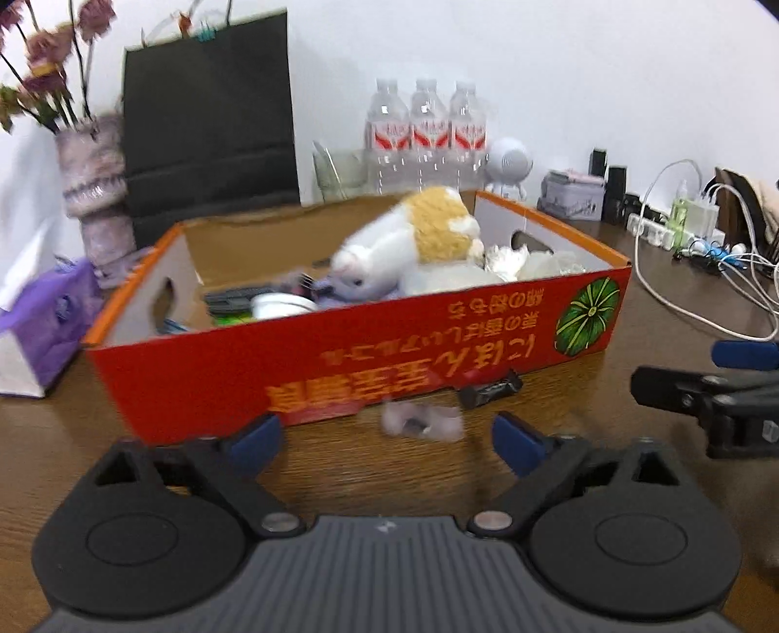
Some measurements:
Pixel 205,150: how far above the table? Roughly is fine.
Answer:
It's 5 inches up.
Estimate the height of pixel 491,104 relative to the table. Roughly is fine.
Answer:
Its height is 7 inches.
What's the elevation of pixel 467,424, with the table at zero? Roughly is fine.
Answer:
It's 0 inches up.
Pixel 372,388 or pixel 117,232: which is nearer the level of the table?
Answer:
It's pixel 372,388.
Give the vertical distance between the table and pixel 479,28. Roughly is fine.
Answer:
It's 13 inches up.
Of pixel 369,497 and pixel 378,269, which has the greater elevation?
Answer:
Pixel 378,269 is higher.
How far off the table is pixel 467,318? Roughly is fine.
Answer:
Its height is 2 inches.
